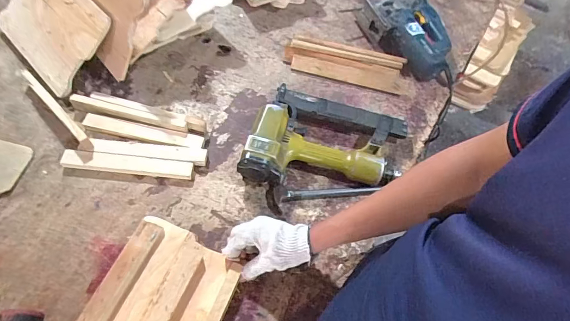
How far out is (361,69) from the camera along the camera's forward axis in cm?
80.6

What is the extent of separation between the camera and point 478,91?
158.7 cm

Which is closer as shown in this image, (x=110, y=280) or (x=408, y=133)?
(x=110, y=280)

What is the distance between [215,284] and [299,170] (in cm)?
25.5

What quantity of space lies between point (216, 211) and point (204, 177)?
7.2 cm

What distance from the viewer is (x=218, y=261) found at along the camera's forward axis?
0.58 m

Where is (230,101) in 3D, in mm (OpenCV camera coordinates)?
(-115, -125, 774)

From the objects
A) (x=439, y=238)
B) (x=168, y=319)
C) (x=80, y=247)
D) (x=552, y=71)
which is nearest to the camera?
(x=439, y=238)

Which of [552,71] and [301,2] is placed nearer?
[301,2]

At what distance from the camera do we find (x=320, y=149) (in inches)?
26.34

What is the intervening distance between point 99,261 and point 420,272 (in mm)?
485

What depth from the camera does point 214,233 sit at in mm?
620

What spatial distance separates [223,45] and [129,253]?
20.11 inches

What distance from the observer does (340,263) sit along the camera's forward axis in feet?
2.00

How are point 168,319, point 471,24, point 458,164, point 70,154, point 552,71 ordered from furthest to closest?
point 552,71
point 471,24
point 70,154
point 168,319
point 458,164

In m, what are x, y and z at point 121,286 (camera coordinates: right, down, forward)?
(-0.244, 0.187, 0.546)

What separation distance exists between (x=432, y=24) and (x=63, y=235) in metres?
0.87

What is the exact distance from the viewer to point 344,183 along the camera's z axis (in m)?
0.69

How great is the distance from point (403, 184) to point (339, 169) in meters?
0.20

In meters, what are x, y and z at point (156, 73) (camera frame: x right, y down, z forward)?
(-0.276, -0.186, 0.786)

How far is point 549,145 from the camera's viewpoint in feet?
0.86

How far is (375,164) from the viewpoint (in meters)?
0.66

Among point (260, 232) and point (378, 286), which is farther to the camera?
point (260, 232)
